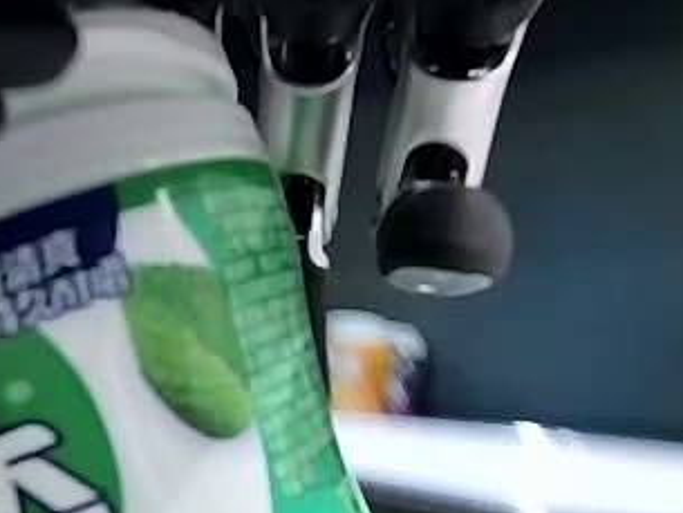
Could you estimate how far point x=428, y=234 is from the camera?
12.0 cm
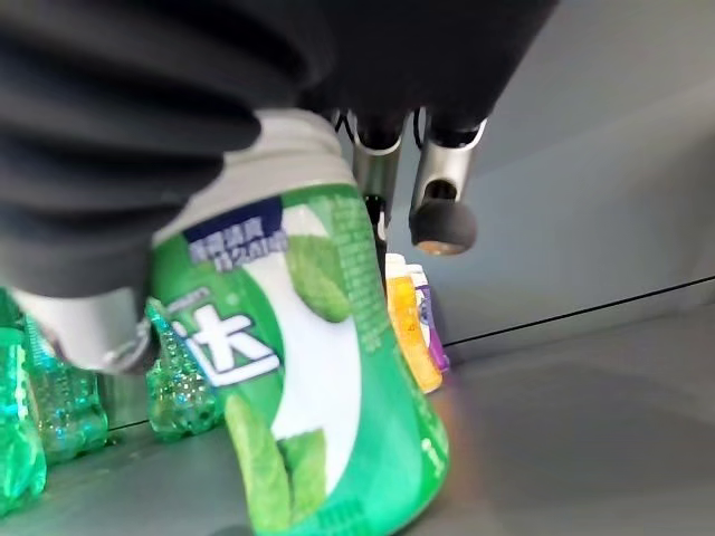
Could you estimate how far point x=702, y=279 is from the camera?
25.5 cm
